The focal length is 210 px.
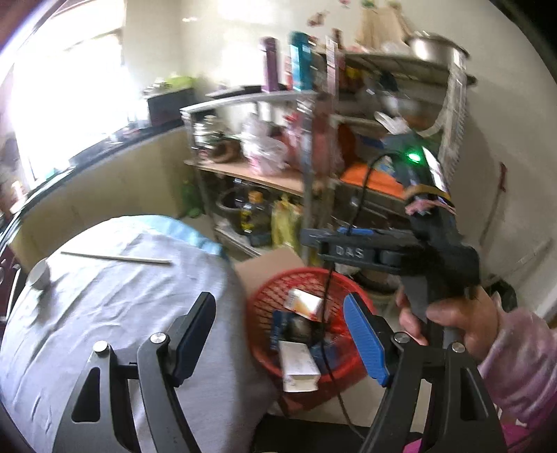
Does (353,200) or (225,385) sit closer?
(225,385)

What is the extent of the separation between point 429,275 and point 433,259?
0.73 inches

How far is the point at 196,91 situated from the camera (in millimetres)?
1433

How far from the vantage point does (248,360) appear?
26.7 cm

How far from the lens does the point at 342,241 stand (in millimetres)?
153

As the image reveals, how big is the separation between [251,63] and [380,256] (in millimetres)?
1457

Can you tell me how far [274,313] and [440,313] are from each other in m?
0.36

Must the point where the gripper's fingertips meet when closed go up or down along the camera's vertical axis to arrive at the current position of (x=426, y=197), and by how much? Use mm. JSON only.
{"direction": "up", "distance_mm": 62}

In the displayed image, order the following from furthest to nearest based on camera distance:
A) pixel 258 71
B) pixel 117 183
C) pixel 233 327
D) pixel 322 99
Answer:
1. pixel 117 183
2. pixel 258 71
3. pixel 322 99
4. pixel 233 327

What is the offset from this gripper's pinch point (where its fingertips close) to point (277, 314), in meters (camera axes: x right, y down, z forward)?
(0.001, 0.121, 0.297)

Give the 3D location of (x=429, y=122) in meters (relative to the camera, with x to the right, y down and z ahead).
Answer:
(0.388, -0.298, 0.384)

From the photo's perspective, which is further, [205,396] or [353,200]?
[353,200]

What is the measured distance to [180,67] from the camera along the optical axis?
55.09 inches

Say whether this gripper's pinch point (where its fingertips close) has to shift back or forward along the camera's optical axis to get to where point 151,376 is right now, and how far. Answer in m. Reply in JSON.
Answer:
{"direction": "back", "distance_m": 0.078}

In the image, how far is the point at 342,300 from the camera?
0.44 m

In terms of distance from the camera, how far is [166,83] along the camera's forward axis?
1185mm

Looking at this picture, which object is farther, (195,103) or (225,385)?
(195,103)

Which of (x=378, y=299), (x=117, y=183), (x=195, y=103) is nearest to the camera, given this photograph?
(x=378, y=299)

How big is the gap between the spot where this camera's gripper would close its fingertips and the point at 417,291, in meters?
0.12

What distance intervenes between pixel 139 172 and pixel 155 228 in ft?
3.48

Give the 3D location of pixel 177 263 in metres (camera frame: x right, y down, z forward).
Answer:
(-0.203, 0.050, 0.400)

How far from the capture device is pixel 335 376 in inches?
10.53

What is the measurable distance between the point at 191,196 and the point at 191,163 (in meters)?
0.31

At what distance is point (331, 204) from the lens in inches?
25.86

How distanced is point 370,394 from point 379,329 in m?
0.82

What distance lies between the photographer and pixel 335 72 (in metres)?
0.41

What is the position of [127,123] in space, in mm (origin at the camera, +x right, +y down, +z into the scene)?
(-1214, -934, 1226)
